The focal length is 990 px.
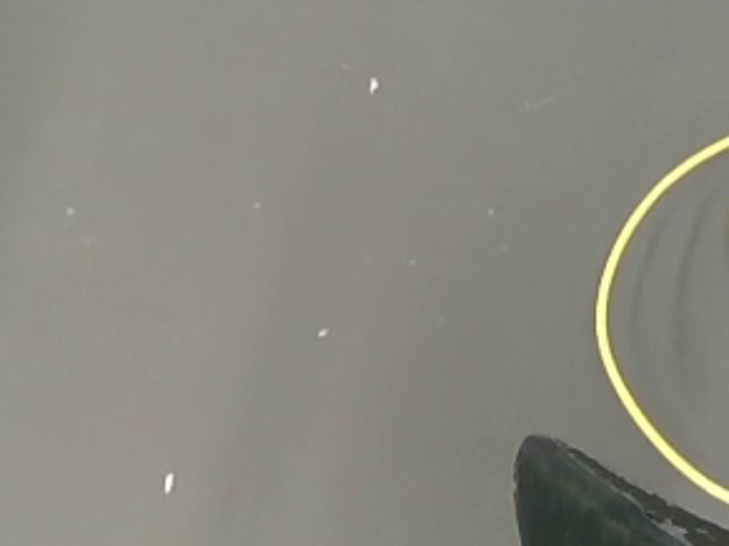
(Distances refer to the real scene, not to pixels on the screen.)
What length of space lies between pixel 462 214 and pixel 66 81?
0.719 feet

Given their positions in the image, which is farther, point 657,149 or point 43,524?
point 43,524

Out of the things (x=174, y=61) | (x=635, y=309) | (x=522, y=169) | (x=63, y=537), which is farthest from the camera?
(x=174, y=61)

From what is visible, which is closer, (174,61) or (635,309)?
(635,309)

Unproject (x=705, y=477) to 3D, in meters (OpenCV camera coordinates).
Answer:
(0.102, 0.062, 0.308)

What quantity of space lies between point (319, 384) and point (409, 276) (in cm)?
5.5

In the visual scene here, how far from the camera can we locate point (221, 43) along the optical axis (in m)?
0.451

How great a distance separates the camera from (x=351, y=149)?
412mm

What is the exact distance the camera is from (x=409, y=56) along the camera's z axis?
414mm

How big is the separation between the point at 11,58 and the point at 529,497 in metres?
0.433

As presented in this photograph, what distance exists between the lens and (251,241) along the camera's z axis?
416mm

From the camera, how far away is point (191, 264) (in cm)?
42.4

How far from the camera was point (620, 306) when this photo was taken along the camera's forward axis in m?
0.356

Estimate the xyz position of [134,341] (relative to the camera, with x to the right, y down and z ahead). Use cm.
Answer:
(-10.2, 3.0, 42.4)

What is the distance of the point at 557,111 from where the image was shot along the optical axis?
384 mm

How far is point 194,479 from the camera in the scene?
1.296 feet

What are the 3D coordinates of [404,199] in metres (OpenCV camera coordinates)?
(0.015, -0.029, 0.397)

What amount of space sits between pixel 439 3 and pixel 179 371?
187 millimetres

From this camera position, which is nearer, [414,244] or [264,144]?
[414,244]

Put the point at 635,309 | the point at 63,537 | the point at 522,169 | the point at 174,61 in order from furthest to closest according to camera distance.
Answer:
the point at 174,61
the point at 63,537
the point at 522,169
the point at 635,309

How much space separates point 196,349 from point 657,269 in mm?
184

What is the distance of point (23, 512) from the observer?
0.420 m
